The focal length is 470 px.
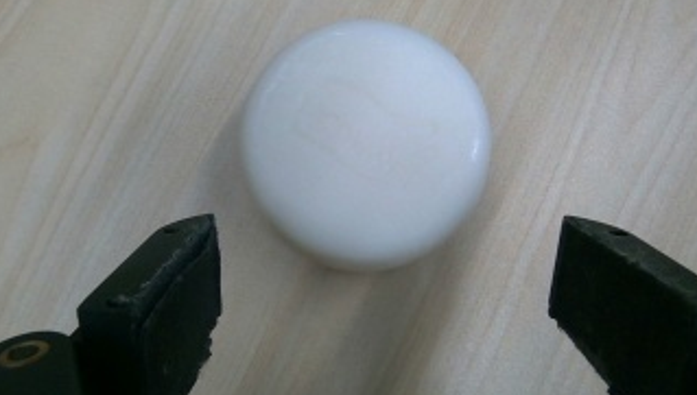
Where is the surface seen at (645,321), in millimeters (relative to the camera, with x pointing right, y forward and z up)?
(46, 73, -19)

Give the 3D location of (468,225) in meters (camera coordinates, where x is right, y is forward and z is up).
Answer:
(0.038, 0.149, -0.009)

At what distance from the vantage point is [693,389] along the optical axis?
0.217ft

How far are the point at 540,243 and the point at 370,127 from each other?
0.071m

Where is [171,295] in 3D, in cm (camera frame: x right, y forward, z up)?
(-2.7, 7.2, -1.5)

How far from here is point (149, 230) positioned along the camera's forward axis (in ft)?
0.480

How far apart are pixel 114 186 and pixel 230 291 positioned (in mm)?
50

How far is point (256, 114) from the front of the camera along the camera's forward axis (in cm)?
11.9

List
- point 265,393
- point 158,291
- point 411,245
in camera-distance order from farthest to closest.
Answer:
1. point 265,393
2. point 411,245
3. point 158,291

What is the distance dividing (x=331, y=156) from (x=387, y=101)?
2.0cm

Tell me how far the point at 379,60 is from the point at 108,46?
3.70 inches

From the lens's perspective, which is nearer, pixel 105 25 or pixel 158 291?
pixel 158 291

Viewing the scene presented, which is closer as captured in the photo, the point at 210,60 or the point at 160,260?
the point at 160,260

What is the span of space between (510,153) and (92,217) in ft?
0.439

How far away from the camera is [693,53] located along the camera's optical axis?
15.9 cm

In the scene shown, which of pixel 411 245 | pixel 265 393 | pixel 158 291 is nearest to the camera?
pixel 158 291

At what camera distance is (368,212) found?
115 mm

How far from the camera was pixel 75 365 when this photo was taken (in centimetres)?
6.0

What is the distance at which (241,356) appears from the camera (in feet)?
0.464

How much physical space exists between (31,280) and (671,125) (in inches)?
8.26

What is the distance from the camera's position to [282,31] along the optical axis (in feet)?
0.516

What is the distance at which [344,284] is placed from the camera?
5.72 inches

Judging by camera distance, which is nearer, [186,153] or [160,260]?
[160,260]
